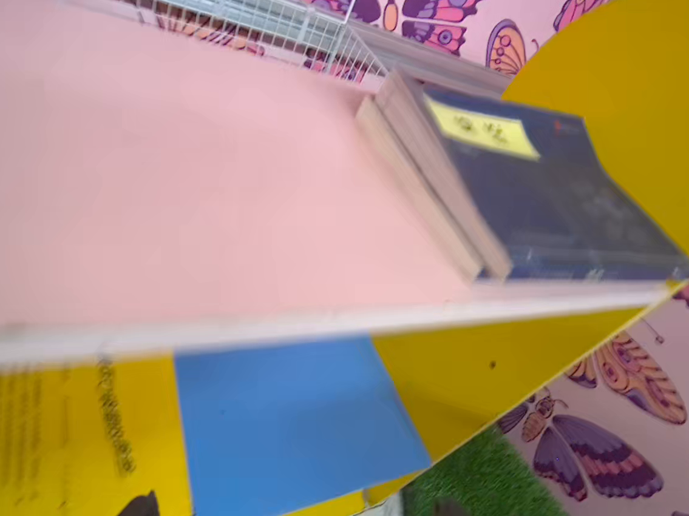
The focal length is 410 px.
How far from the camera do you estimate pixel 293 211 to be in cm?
16.9

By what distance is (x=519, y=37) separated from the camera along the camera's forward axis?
2.021ft

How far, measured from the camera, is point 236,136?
190 mm

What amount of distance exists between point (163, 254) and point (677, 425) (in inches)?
27.56

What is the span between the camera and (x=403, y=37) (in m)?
0.514

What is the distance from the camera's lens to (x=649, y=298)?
0.938ft

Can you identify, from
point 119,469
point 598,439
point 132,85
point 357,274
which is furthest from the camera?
point 598,439

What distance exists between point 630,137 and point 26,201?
1.165 feet

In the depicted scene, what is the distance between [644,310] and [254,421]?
320mm

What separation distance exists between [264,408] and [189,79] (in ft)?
0.956

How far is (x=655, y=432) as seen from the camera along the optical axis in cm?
59.7

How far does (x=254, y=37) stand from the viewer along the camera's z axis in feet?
1.438

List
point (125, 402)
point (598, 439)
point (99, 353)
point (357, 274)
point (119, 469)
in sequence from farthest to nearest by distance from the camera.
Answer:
point (598, 439) > point (125, 402) > point (119, 469) > point (357, 274) > point (99, 353)

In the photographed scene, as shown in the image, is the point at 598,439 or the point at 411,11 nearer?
the point at 411,11

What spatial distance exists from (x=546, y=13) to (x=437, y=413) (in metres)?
0.517

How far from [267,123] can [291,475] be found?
291 mm

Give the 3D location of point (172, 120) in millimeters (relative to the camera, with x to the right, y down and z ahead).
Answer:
(-77, -57, 177)

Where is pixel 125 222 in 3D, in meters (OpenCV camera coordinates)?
(-0.072, -0.011, 0.127)

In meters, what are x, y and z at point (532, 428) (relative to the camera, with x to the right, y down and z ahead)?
(0.319, 0.280, 0.731)

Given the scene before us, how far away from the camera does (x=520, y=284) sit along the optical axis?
20.2 centimetres

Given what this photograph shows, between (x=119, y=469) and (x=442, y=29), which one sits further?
(x=442, y=29)

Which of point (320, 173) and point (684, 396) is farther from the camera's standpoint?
point (684, 396)

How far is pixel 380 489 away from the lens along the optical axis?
1.679ft
